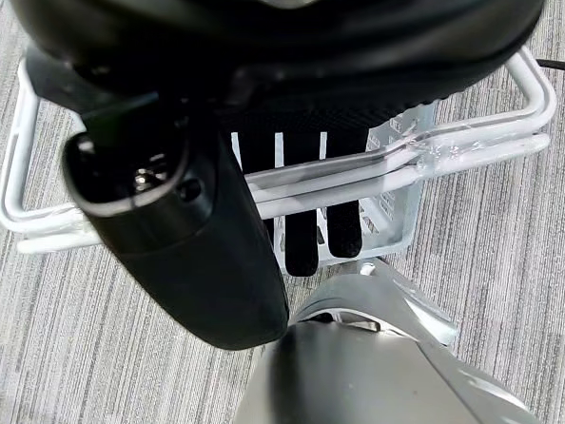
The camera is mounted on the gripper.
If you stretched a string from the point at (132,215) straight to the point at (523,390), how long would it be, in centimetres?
about 77.4 centimetres
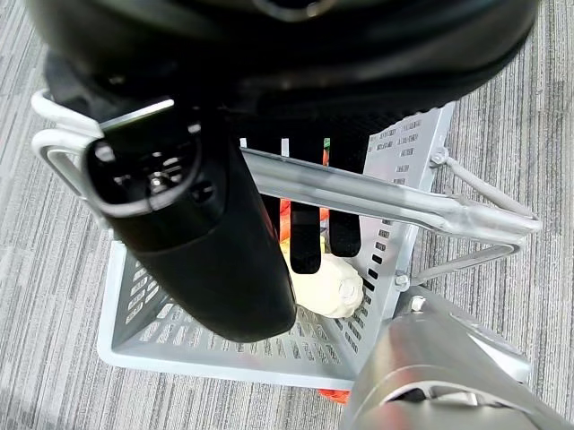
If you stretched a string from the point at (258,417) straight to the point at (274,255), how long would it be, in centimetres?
about 68.7 centimetres
